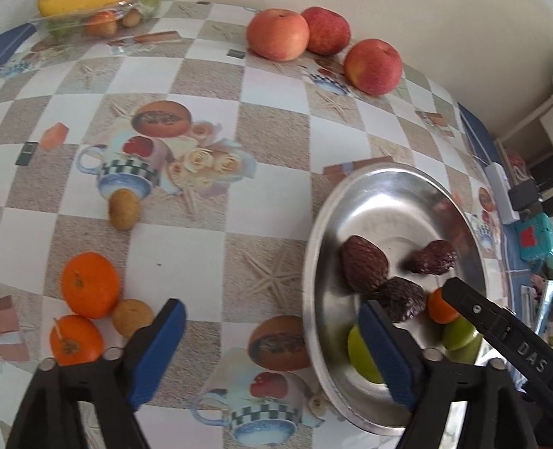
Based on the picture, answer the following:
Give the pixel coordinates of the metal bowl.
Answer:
[320, 272]

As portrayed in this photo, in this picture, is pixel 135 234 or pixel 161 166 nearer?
pixel 135 234

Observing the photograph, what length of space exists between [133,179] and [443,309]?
0.280 metres

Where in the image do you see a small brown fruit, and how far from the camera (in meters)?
[133, 317], 0.119 meters

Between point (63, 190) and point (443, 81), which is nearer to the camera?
point (63, 190)

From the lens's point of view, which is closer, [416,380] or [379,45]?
[416,380]

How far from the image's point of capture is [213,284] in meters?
0.161

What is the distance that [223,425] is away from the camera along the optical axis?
12.7 centimetres

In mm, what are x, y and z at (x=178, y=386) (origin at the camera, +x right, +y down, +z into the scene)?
(-61, 103, 129)

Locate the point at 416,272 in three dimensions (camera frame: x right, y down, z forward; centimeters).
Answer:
(12.8, 4.3, 20.5)

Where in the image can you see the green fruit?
(361, 355)

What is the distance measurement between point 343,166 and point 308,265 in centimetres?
11.8

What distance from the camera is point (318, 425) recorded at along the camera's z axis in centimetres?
14.5

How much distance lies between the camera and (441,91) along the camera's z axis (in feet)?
1.224

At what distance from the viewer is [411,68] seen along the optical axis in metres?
0.368

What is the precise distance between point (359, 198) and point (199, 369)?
17.6 centimetres

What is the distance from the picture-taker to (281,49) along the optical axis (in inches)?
9.20

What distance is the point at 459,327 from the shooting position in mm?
183

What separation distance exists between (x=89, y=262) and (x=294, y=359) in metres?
0.146

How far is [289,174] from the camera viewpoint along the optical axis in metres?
0.207
